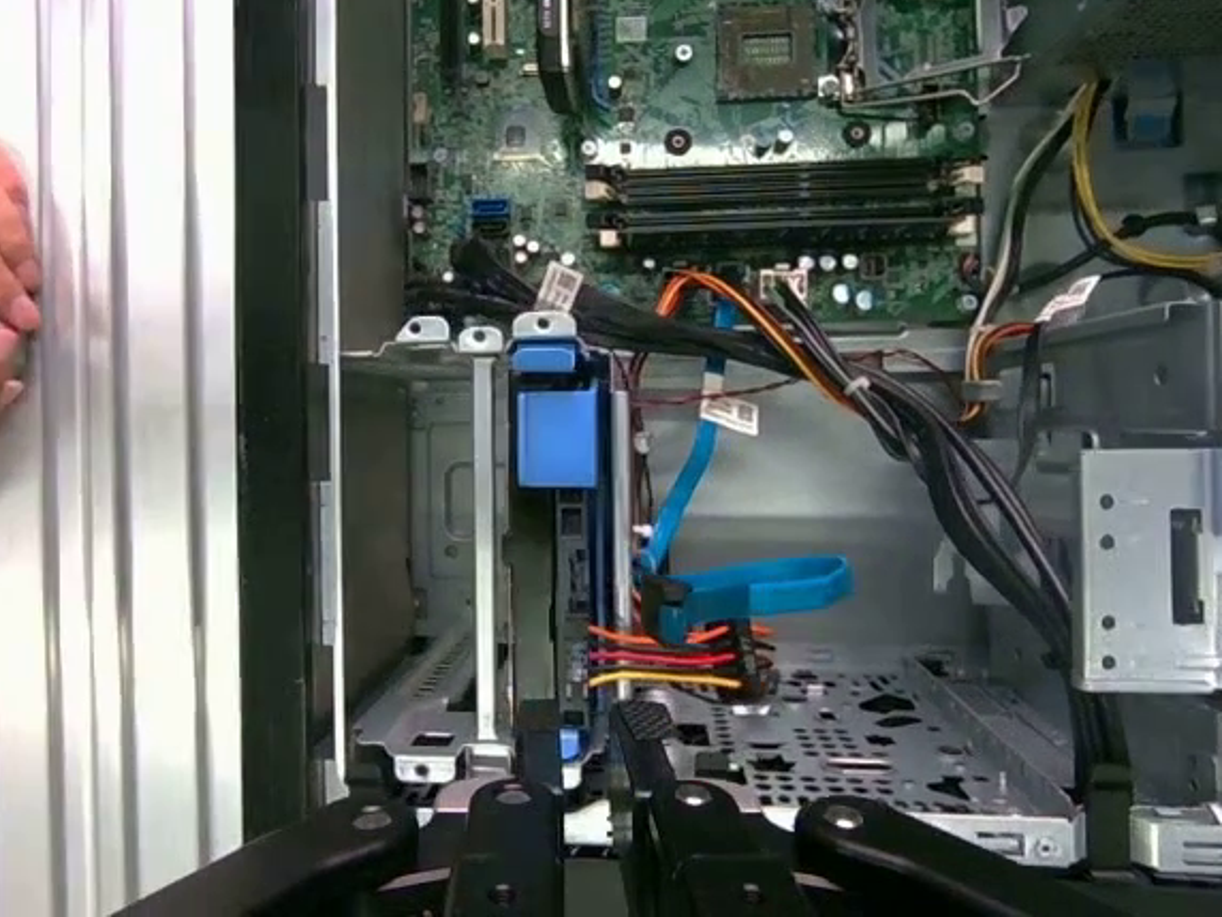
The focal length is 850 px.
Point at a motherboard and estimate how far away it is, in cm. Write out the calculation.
Pixel: (735, 84)
Edges: (410, 102), (981, 109)
Apparent span = √((981 - 410)² + (109 - 102)²) = 571 px
True span ≈ 24.5 cm
Depth = focal length · true span / apparent span = 850 · 24.5 / 571 = 36.5 cm
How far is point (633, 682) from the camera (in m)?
0.23
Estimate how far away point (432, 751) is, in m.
0.24
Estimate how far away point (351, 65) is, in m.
0.30
